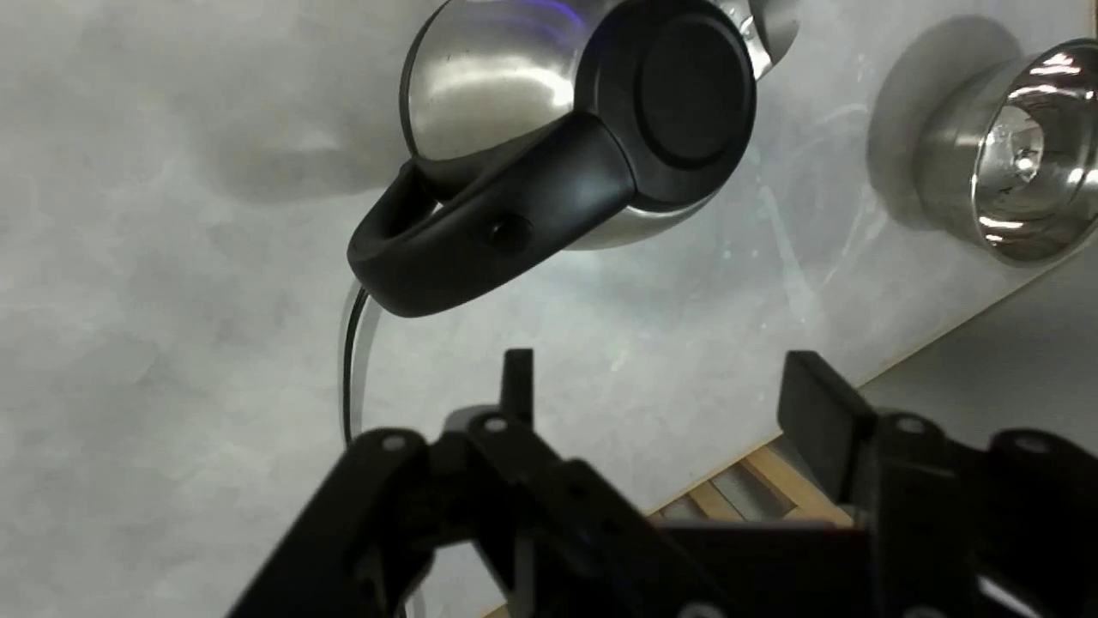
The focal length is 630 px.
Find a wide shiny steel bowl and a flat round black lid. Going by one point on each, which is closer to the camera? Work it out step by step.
Wide shiny steel bowl: pixel (952, 154), depth: about 52.4 cm
Flat round black lid: pixel (669, 103), depth: about 24.8 cm
Compare the depths: 24.8 < 52.4
Closer: flat round black lid
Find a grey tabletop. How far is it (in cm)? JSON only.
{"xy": [172, 412], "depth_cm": 43.8}
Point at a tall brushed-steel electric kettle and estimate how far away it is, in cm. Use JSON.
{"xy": [489, 95], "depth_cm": 27.9}
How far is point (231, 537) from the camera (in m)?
0.483
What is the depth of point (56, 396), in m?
0.412
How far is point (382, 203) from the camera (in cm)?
33.4
